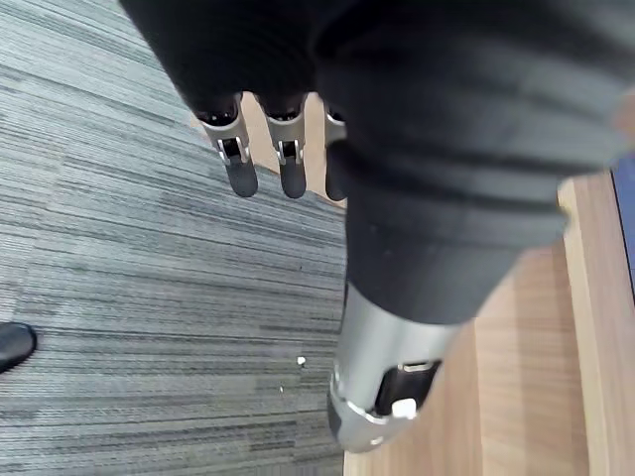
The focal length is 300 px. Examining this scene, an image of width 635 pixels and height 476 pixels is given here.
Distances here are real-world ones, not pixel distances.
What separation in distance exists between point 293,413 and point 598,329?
0.51 m

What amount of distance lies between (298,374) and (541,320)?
540mm

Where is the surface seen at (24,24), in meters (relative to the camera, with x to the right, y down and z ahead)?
(-0.540, -0.397, 0.522)

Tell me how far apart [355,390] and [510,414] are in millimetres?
803

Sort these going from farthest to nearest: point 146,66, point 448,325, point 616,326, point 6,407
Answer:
point 146,66
point 6,407
point 616,326
point 448,325

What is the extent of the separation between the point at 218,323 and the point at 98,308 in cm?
18.8

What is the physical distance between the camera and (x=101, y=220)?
0.51 m

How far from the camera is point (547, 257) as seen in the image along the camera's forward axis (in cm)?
67.9

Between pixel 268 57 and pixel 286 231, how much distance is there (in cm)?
62.9

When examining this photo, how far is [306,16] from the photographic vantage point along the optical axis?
44 millimetres

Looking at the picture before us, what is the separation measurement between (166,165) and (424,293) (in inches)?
25.49

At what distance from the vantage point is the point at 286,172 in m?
0.16

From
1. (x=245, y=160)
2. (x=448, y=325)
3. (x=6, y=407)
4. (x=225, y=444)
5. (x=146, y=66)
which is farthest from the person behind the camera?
(x=146, y=66)

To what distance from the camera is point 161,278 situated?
0.54 meters

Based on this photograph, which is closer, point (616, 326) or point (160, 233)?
point (616, 326)

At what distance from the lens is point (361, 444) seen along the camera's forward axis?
9.2cm

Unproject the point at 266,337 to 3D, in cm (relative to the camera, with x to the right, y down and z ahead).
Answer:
(-12.0, 18.3, 60.5)

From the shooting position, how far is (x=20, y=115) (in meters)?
0.49

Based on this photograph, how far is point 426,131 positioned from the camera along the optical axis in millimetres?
38

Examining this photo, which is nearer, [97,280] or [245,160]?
[245,160]

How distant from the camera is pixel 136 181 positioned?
55.3 centimetres

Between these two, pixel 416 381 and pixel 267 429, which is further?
pixel 267 429

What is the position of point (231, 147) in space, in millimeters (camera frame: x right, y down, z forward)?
(-39, -41, 123)
